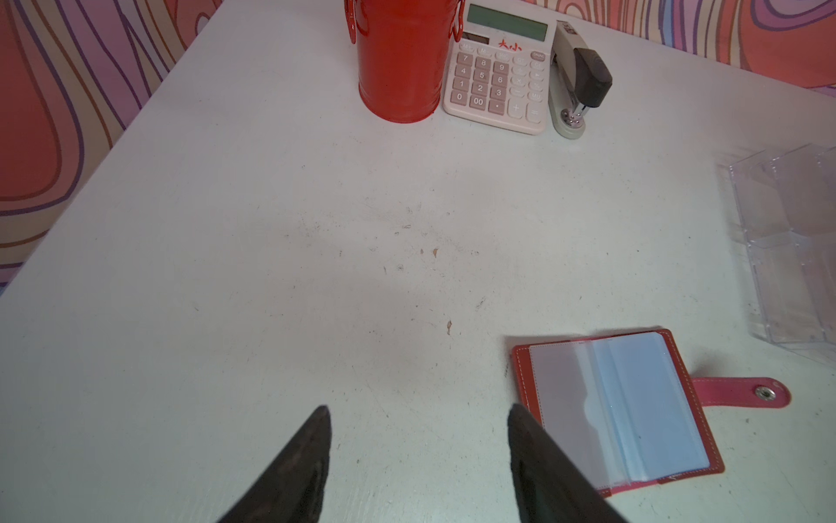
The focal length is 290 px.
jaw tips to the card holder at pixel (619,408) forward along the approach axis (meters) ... 0.092
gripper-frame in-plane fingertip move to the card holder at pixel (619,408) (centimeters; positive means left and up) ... -15.8, -11.5
